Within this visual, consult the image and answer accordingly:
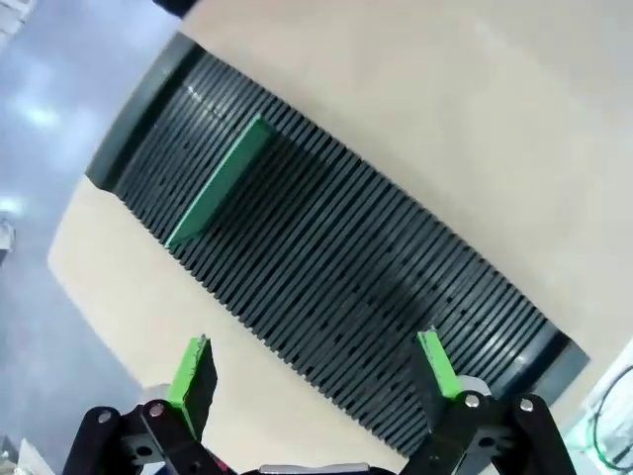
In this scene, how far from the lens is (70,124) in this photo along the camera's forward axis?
1.39 metres

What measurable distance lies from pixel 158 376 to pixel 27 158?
6.234ft

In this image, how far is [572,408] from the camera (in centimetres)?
26.5

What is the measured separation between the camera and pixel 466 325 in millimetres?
267

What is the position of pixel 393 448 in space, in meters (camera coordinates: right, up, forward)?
(0.070, -0.188, 0.285)

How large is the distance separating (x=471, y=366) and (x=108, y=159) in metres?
0.39

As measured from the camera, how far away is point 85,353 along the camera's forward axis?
55.96 inches

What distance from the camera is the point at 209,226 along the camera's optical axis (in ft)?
1.04

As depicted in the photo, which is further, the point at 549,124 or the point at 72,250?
the point at 72,250

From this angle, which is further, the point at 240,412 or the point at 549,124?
the point at 240,412

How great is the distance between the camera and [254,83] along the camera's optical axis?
0.988 ft

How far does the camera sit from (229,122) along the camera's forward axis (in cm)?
30.6

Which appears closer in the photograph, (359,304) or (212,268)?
(359,304)

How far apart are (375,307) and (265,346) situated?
0.11 m

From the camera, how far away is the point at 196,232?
0.30 meters

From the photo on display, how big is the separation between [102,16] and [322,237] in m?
1.91

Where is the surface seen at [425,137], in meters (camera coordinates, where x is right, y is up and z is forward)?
(0.096, 0.093, 0.295)

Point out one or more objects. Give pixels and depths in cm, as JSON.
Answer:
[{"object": "PCB", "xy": [219, 182], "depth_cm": 26.6}, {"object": "rack", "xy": [336, 267], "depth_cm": 29.3}]
